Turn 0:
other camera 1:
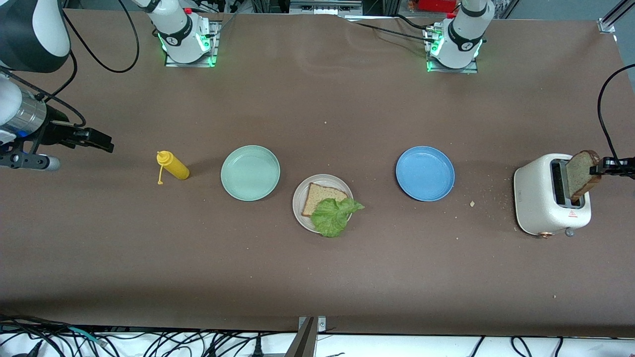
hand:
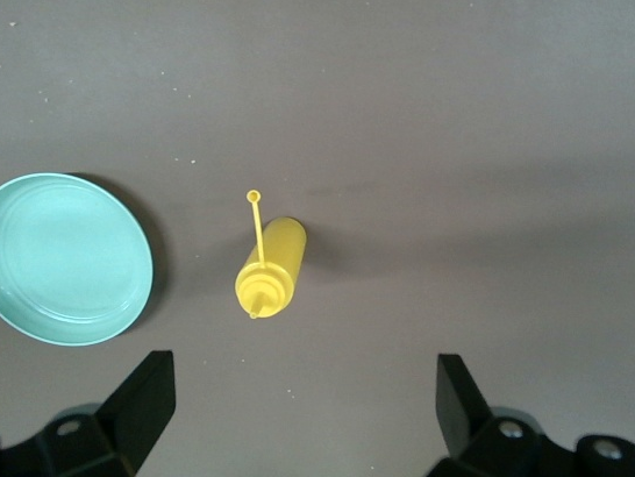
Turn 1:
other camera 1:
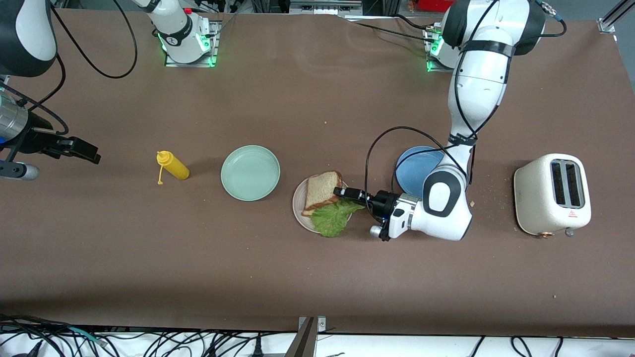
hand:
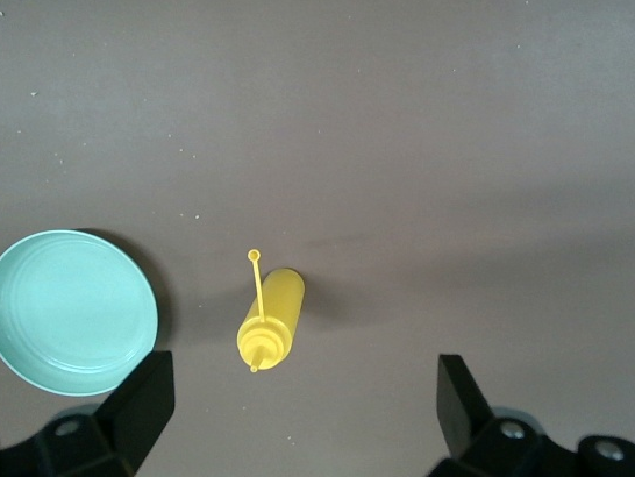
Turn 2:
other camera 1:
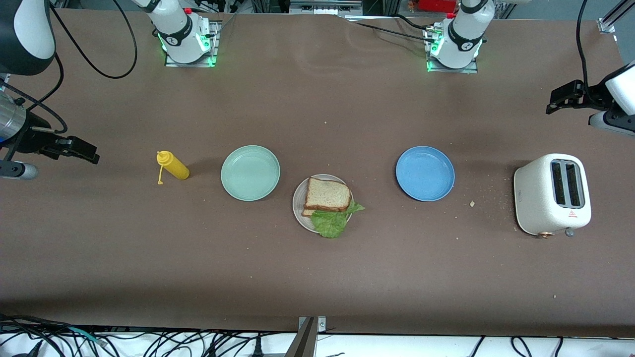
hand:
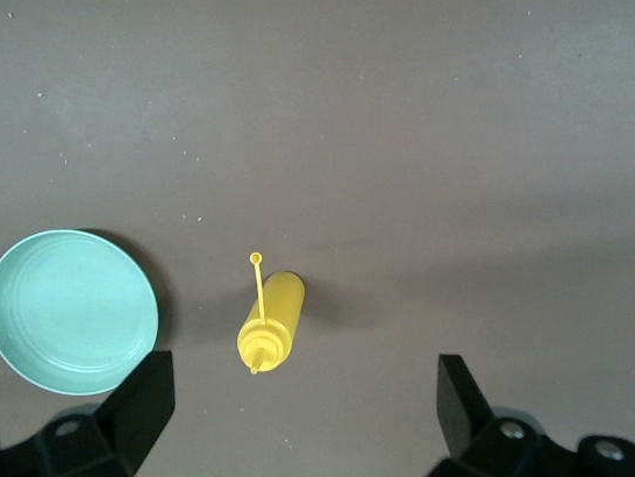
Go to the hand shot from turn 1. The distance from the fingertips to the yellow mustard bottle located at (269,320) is 9.1 inches.
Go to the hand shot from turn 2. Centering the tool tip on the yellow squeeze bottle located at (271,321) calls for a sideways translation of 1.8 inches to the left.
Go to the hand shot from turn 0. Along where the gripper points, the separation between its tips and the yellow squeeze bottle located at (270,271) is 7.6 inches.
